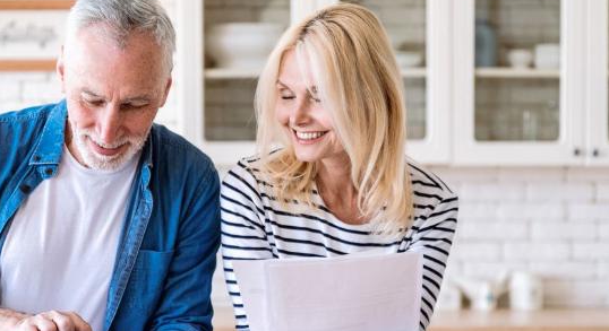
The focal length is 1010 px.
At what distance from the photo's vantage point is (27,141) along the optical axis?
1953 millimetres

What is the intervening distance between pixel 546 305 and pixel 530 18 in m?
1.09

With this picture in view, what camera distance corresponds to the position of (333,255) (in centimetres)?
199

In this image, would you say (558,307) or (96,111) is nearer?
(96,111)

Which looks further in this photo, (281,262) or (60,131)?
(60,131)

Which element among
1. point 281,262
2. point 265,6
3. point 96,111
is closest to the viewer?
point 281,262

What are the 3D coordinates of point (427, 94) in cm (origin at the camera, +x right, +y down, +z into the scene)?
(43, -25, 355)

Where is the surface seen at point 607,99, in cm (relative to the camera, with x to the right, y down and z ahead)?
(107, -23, 360)

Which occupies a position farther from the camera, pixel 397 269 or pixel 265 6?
pixel 265 6

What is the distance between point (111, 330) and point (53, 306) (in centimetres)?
12

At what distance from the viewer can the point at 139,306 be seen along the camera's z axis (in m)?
1.96

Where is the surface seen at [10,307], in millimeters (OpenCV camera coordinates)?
(-567, 276, 1930)

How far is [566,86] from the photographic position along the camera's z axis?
3.58 metres

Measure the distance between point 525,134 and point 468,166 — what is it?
0.80 ft

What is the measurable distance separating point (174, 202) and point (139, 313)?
0.75 feet

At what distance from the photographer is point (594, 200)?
12.8 feet

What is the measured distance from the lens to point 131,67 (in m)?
1.80

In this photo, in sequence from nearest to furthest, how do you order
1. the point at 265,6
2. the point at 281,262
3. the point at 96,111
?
the point at 281,262, the point at 96,111, the point at 265,6

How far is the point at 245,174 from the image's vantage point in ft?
6.54

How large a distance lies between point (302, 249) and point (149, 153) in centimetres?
36

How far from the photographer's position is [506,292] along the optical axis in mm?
3796

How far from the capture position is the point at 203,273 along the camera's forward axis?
201 centimetres

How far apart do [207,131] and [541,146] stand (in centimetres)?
118
